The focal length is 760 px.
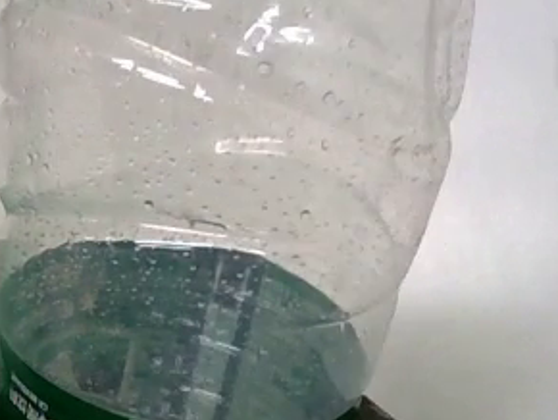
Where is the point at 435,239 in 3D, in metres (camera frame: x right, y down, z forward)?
(0.060, 0.012, 0.302)

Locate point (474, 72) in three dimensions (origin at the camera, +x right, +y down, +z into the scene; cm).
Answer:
(7.5, -5.2, 31.3)

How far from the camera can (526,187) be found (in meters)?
0.298

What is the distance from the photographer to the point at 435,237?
30.2 cm

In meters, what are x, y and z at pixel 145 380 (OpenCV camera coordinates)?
(-0.019, 0.024, 0.105)

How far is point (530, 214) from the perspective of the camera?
0.970ft

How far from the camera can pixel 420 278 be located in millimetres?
300

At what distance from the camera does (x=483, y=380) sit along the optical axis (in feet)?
0.939

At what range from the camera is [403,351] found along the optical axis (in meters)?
0.295

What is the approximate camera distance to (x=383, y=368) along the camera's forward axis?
29.6 cm

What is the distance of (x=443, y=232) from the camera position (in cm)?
30.2

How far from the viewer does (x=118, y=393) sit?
0.328 ft
